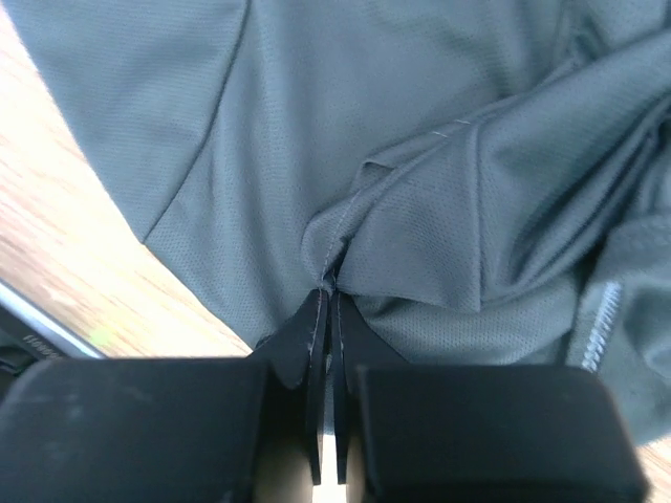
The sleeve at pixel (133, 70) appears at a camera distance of five inches.
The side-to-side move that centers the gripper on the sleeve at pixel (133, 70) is three inches left.
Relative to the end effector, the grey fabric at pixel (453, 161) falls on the right.
